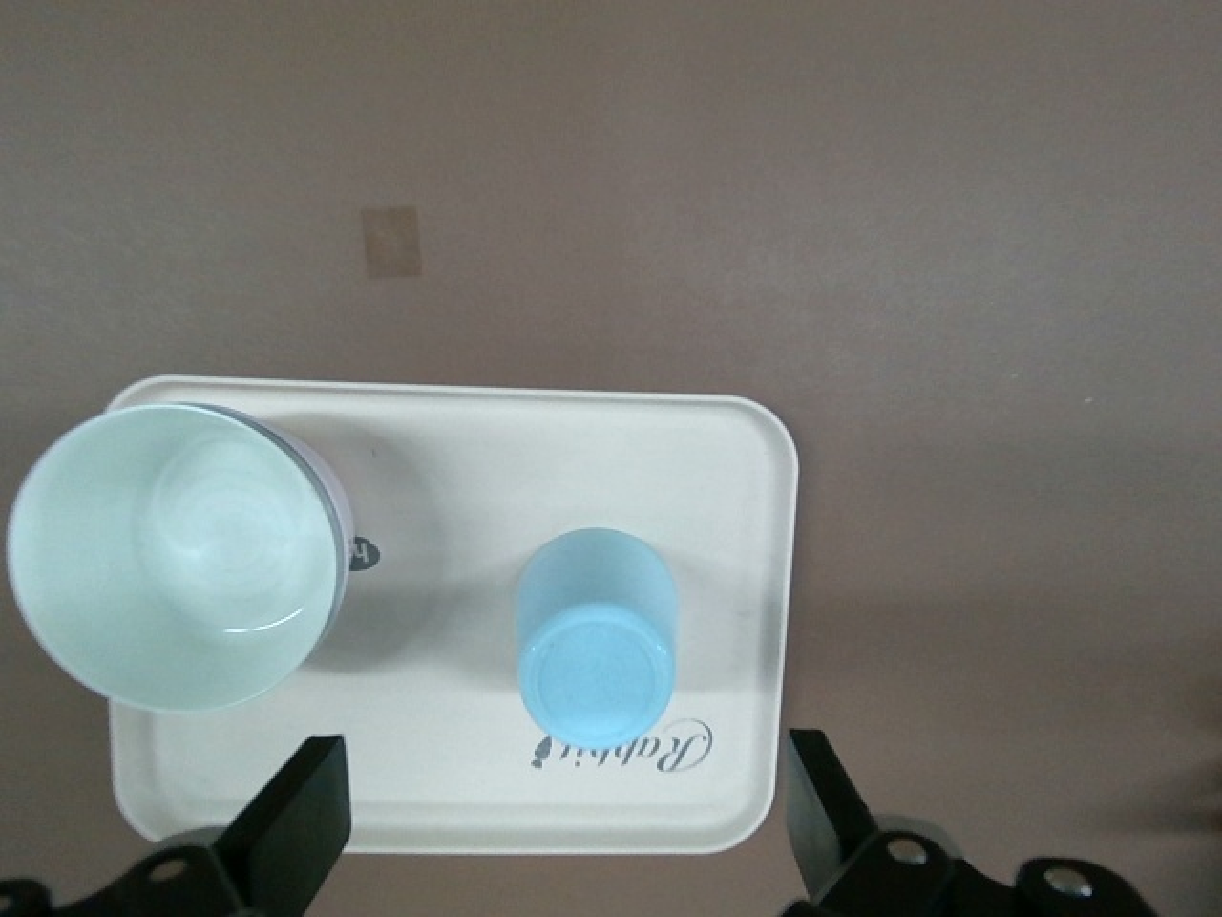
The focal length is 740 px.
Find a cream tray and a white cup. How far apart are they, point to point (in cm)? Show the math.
Cream tray: at (573, 440), depth ≈ 33.3 cm
White cup: at (176, 554), depth ≈ 31.5 cm
Difference in the image plane ≈ 17.7 cm
Depth difference = 33.3 − 31.5 = 1.8 cm
Total distance = √(difference in the image plane² + depth difference²) = √(17.7² + 1.8²) = 17.8 cm
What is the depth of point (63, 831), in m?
0.347
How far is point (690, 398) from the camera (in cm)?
33.0
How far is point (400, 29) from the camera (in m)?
0.307
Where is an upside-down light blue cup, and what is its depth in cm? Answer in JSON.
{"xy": [596, 660], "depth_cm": 26.5}
